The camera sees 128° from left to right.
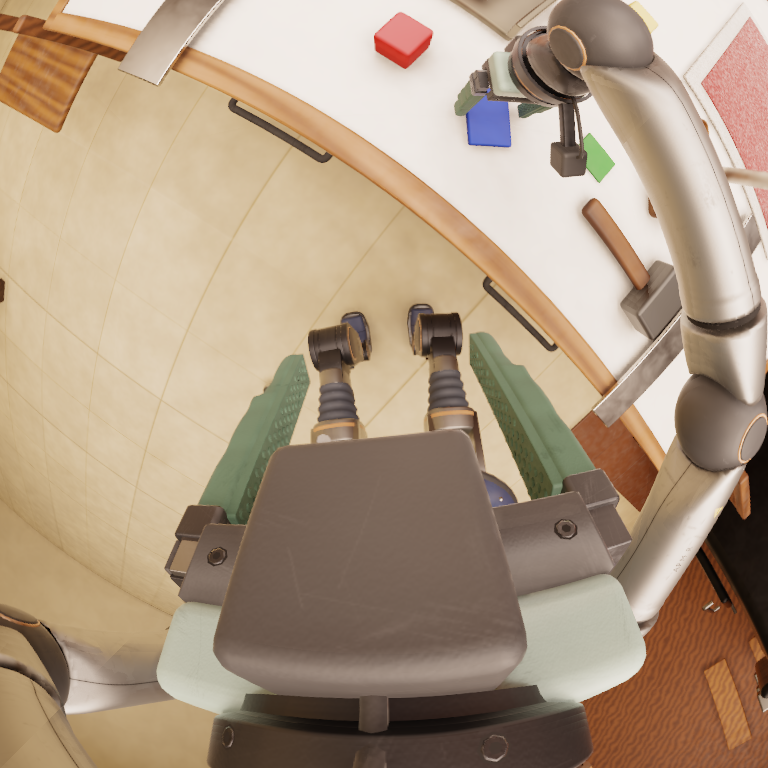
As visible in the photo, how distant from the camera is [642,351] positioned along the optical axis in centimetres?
48.3

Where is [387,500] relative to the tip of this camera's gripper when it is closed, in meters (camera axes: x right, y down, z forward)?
(-0.001, 0.027, -0.128)

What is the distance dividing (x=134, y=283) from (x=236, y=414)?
77.5 cm

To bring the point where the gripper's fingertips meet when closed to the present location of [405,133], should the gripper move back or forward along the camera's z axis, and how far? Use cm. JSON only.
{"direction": "forward", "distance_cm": 16.9}

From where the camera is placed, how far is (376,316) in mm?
1288

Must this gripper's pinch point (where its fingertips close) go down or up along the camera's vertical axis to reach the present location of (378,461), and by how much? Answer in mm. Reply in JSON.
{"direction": "down", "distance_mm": 23}

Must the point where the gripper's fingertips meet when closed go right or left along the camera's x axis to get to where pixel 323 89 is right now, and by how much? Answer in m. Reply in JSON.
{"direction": "left", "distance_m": 0.075}

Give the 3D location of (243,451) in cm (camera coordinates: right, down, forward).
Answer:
(-4.5, 2.2, 10.2)

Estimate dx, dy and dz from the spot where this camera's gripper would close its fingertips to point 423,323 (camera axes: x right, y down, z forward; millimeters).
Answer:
(94, -134, 651)

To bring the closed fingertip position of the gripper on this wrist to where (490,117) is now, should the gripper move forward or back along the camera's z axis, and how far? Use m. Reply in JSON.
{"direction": "forward", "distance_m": 0.145}

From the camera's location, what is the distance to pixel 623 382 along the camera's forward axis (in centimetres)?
48.8

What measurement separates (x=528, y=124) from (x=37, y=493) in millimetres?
4244

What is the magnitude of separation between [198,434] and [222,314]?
691 mm

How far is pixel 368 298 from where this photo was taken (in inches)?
49.27

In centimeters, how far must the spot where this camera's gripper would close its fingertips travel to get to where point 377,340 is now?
118.0

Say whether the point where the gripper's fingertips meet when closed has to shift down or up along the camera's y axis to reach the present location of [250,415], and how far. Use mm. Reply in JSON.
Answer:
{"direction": "down", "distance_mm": 24}

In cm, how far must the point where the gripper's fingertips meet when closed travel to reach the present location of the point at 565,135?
22.5

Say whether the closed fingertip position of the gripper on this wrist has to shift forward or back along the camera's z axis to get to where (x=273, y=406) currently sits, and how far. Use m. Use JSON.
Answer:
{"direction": "back", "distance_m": 0.043}

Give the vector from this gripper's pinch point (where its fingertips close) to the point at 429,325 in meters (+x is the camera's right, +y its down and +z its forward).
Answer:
(0.108, -0.129, 0.651)

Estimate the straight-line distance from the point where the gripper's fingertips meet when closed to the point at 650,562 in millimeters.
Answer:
291
